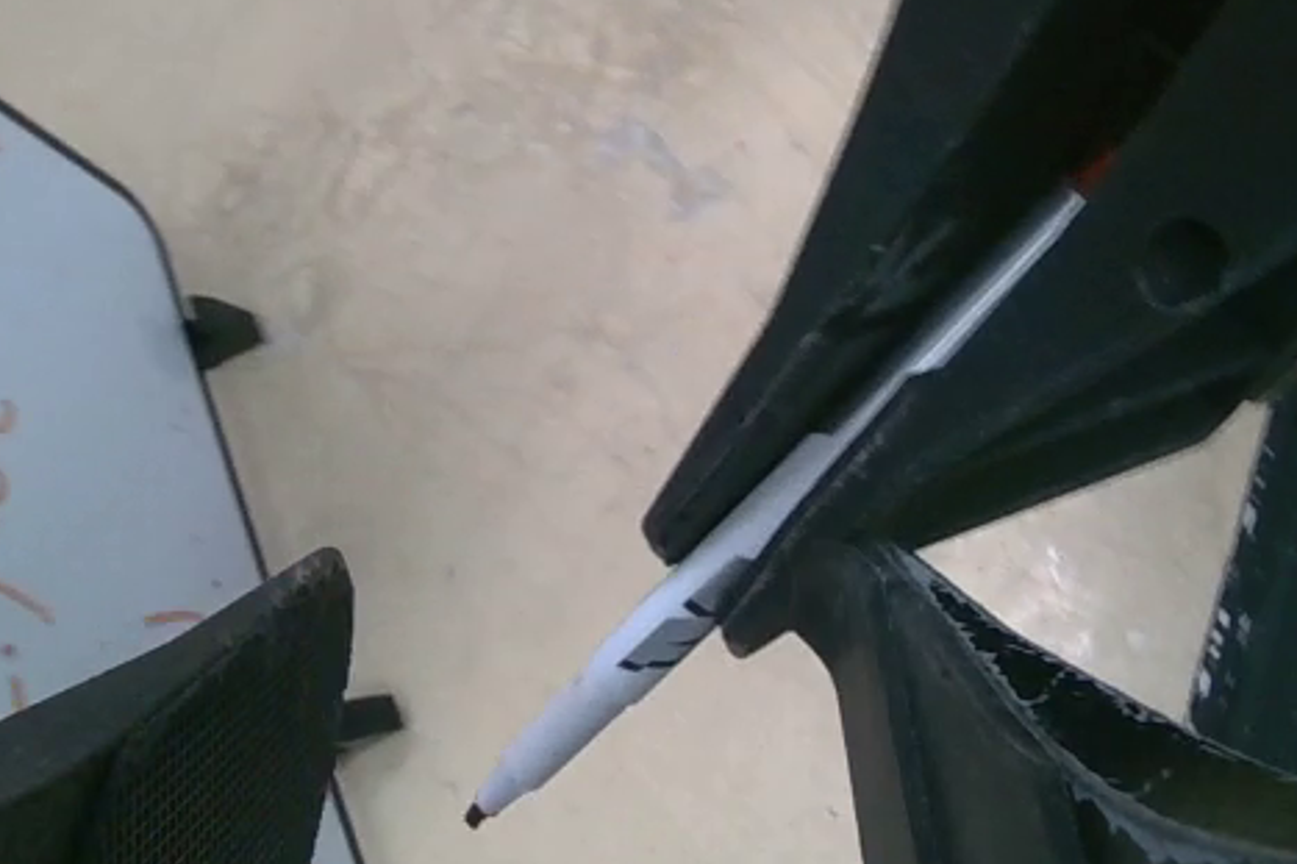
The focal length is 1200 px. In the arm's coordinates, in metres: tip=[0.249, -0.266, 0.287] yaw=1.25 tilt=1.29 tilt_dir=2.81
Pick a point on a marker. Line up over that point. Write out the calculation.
Marker: at (692, 598)
Spot straight below the gripper: (592, 795)
Offset right in the picture ≈ 0.011 m
Offset up in the picture ≈ -0.002 m
Picture right, in the arm's axes = (cos(yaw), sin(yaw)) = (cos(1.25), sin(1.25)) = (0.315, 0.949)
Picture up, in the arm's axes = (-sin(yaw), cos(yaw)) = (-0.949, 0.315)
Move = offset right × picture right + offset up × picture up = 0.011 × (0.315, 0.949) + (-0.002) × (-0.949, 0.315) = (0.005, 0.010) m
New position = tip + move = (0.249, -0.266) + (0.005, 0.010) = (0.254, -0.256) m
Distance to move = √(0.005² + 0.010²) = 0.011 m
Lined up before the move (within 0.02 m)? 0.011 < 0.02, so yes
